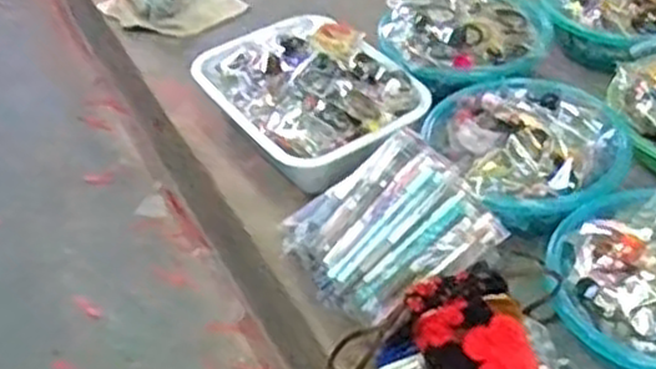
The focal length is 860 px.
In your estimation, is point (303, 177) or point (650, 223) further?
point (303, 177)

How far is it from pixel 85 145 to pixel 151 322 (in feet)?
1.52

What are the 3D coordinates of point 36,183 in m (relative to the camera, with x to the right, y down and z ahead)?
(-0.515, -0.001, 1.544)

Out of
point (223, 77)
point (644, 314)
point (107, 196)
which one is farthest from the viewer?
point (107, 196)

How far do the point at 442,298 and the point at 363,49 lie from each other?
42.4cm

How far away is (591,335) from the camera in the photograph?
79.3 cm

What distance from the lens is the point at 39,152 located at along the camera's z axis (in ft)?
5.24

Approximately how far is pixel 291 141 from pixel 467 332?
1.138 ft

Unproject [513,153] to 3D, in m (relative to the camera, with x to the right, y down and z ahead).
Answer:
(0.196, -0.032, 0.901)

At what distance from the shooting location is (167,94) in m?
1.19

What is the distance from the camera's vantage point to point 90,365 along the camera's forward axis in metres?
1.17

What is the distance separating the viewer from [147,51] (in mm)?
1243

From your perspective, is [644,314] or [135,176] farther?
[135,176]

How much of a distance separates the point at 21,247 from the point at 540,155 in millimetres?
881

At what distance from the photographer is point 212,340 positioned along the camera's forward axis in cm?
115.0

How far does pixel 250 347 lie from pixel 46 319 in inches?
12.52

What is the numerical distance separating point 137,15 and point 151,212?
0.30 metres

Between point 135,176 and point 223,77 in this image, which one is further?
point 135,176

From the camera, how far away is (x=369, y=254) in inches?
31.99

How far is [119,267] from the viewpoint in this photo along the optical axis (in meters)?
1.28

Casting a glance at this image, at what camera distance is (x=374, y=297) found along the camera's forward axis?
814mm

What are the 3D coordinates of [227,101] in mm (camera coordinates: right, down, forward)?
(-124, -103, 1069)

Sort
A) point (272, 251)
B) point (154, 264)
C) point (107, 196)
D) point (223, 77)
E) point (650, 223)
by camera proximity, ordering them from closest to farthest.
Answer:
point (650, 223)
point (272, 251)
point (223, 77)
point (154, 264)
point (107, 196)
